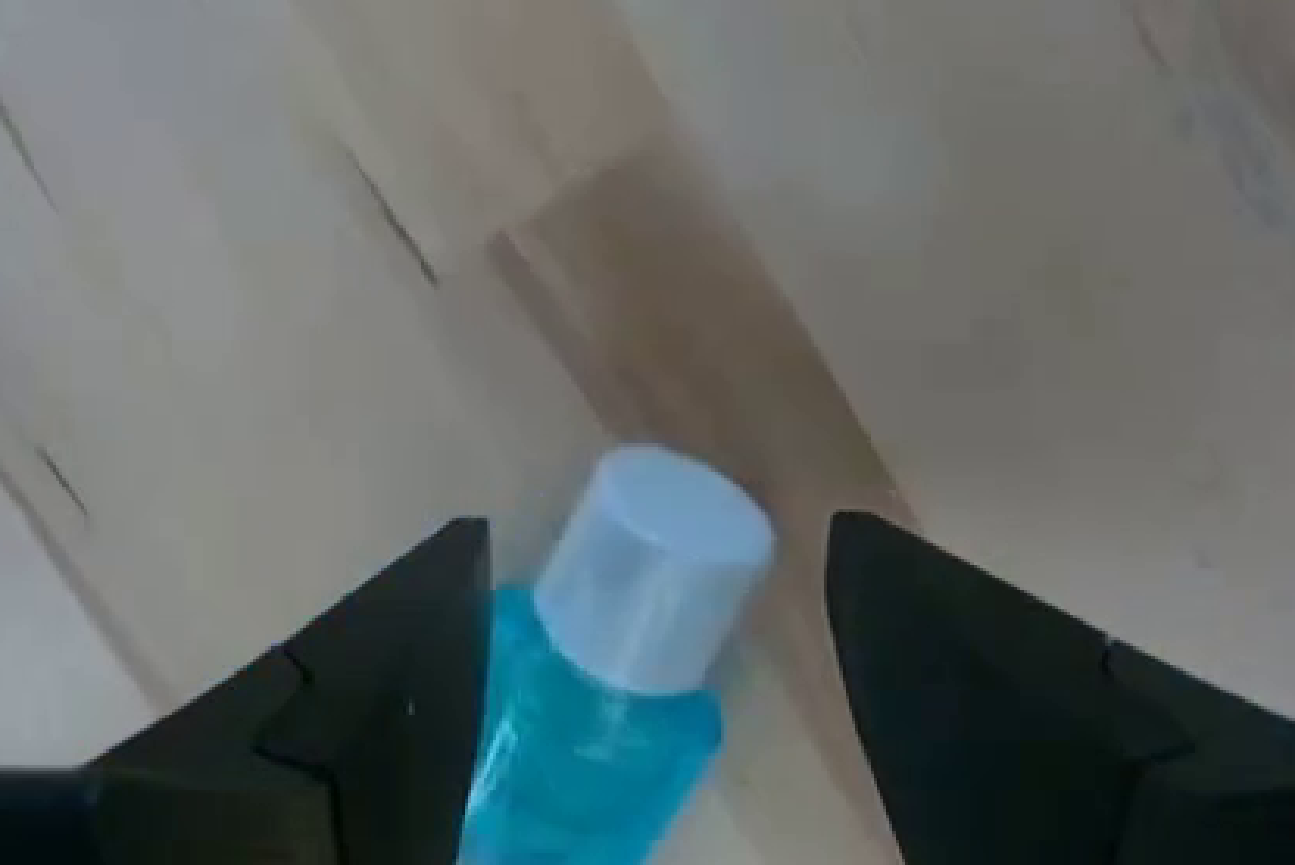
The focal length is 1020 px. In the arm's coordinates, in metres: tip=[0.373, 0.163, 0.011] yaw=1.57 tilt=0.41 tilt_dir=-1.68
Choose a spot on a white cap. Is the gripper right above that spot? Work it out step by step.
White cap: at (650, 557)
Spot straight below the gripper: (679, 527)
Offset right in the image ≈ -0.003 m
Offset up in the image ≈ -0.002 m
Image right, in the arm's axes = (cos(yaw), sin(yaw)) = (cos(1.57), sin(1.57)) = (0.001, 1.000)
Image up, in the arm's axes = (-sin(yaw), cos(yaw)) = (-1.000, 0.001)
Move = offset right × image right + offset up × image up = -0.003 × (0.001, 1.000) + (-0.002) × (-1.000, 0.001) = (0.002, -0.003) m
New position = tip + move = (0.373, 0.163) + (0.002, -0.003) = (0.375, 0.160) m
Length of the move = √(0.002² + (-0.003)²) = 0.004 m
Lined up (within 0.02 m)? 0.004 < 0.02, so yes
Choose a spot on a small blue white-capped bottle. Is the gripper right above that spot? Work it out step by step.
Small blue white-capped bottle: at (610, 635)
Spot straight below the gripper: (679, 527)
Offset right in the image ≈ -0.007 m
Offset up in the image ≈ -0.013 m
Image right, in the arm's axes = (cos(yaw), sin(yaw)) = (cos(1.57), sin(1.57)) = (0.001, 1.000)
Image up, in the arm's axes = (-sin(yaw), cos(yaw)) = (-1.000, 0.001)
Move = offset right × image right + offset up × image up = -0.007 × (0.001, 1.000) + (-0.013) × (-1.000, 0.001) = (0.013, -0.007) m
New position = tip + move = (0.373, 0.163) + (0.013, -0.007) = (0.386, 0.156) m
Length of the move = √(0.013² + (-0.007)²) = 0.015 m
Lined up (within 0.02 m)? 0.015 < 0.02, so yes
